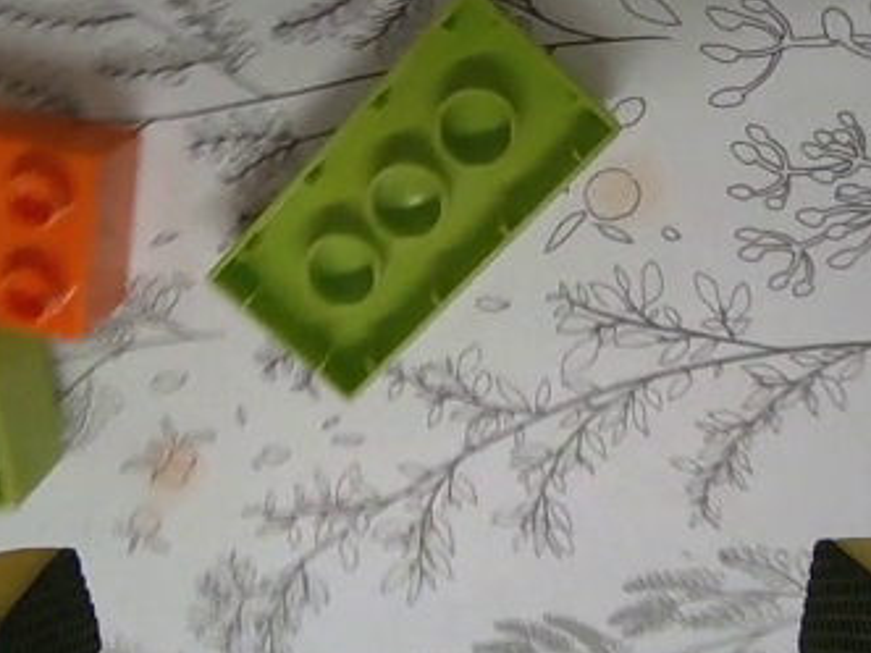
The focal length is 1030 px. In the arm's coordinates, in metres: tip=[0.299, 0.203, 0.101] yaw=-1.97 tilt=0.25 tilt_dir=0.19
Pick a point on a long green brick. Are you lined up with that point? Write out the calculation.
Long green brick: pixel (413, 190)
Where the gripper would land: (513, 296)
Gap right in the picture: about -0.015 m
Gap up in the picture: about 0.021 m
Picture right, in the arm's axes = (cos(yaw), sin(yaw)) = (cos(-1.97), sin(-1.97)) = (-0.389, -0.921)
Picture up, in the arm's axes = (-sin(yaw), cos(yaw)) = (0.921, -0.389)
Move = gap right * picture right + gap up * picture up = -0.015 * (-0.389, -0.921) + 0.021 * (0.921, -0.389) = (0.025, 0.006) m
Goal = tip + move = (0.299, 0.203) + (0.025, 0.006) = (0.324, 0.209) m
Distance to move = sqrt(0.025^2 + 0.006^2) = 0.026 m
Lined up (within 0.02 m)? 0.026 >= 0.02, so no
